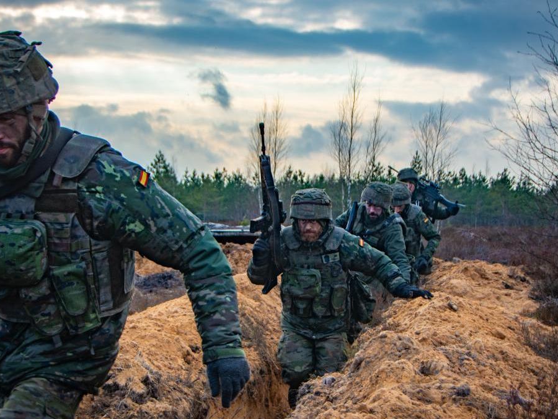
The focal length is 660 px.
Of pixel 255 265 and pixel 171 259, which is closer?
pixel 171 259

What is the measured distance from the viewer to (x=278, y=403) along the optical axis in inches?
305

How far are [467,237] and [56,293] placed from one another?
101 feet

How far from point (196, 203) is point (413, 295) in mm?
53659

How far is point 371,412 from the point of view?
4.42m

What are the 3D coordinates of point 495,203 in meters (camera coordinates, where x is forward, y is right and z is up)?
(60.30, 19.39, 0.50)

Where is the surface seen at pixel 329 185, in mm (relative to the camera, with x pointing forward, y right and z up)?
(48093, 3640, 1747)

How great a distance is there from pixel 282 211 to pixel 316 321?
50.3 inches

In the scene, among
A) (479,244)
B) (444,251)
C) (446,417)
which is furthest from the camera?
(479,244)

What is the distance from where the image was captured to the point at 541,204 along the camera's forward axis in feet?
41.9

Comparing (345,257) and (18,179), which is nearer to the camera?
(18,179)

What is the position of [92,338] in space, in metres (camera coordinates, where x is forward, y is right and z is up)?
(3.02, -0.86, -0.60)

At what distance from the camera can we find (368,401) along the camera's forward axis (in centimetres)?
467

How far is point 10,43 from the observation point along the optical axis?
3.02 meters

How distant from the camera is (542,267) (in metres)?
16.4

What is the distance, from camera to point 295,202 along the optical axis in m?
7.03

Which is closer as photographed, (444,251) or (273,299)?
(273,299)

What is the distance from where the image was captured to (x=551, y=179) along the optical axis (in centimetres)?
1042

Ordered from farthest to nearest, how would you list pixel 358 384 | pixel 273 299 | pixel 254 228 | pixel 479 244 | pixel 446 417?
pixel 479 244 > pixel 273 299 > pixel 254 228 > pixel 358 384 > pixel 446 417

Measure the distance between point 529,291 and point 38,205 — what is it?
11.2 m

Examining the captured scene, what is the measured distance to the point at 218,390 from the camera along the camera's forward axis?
109 inches

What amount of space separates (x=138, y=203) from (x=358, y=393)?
9.64 ft

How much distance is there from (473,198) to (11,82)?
204 feet
